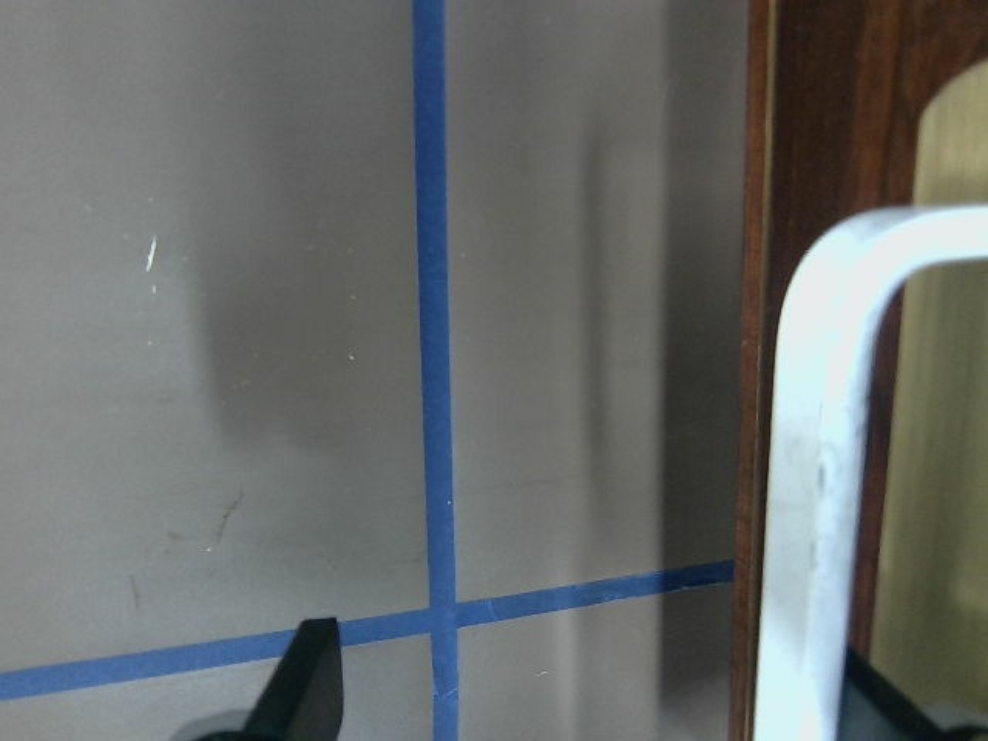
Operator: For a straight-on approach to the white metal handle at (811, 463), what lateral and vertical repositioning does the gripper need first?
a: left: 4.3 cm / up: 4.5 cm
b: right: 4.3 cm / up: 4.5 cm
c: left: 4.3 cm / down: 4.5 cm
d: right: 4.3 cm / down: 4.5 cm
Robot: b
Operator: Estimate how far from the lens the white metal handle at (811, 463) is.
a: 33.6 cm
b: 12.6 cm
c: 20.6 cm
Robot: b
